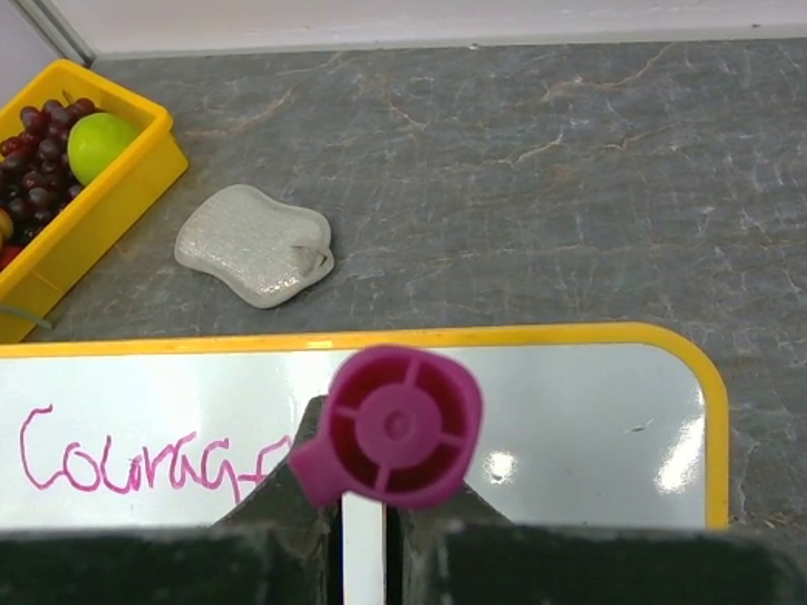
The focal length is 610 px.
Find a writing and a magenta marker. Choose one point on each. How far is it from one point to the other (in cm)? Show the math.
Writing: pixel (116, 458), depth ≈ 24.8 cm
Magenta marker: pixel (401, 426), depth ≈ 7.0 cm
Offset across the image ≈ 11.6 cm
Depth offset = 24.8 - 7.0 = 17.8 cm
Total distance = sqrt(offset across the image^2 + depth offset^2) = sqrt(11.6^2 + 17.8^2) = 21.2 cm
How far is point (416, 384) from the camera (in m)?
0.070
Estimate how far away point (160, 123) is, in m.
0.540
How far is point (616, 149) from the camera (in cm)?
44.0
